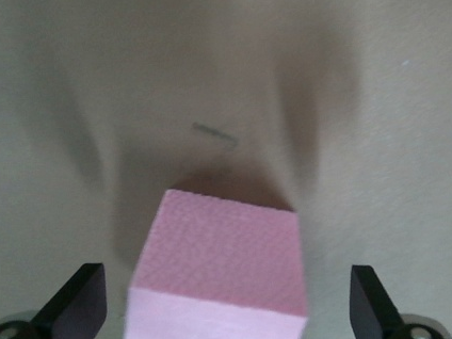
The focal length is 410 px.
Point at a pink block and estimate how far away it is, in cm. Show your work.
Pixel: (219, 300)
Opposite edges: (130, 284), (305, 304)
Apparent size = √((305 − 130)² + (304 − 284)²) = 176 px
True size ≈ 5.7 cm
Distance = focal length × true size ÷ apparent size = 410 × 5.7 ÷ 176 = 13.3 cm
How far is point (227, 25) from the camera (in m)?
0.154
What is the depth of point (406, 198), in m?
0.183
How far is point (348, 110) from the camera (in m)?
0.167
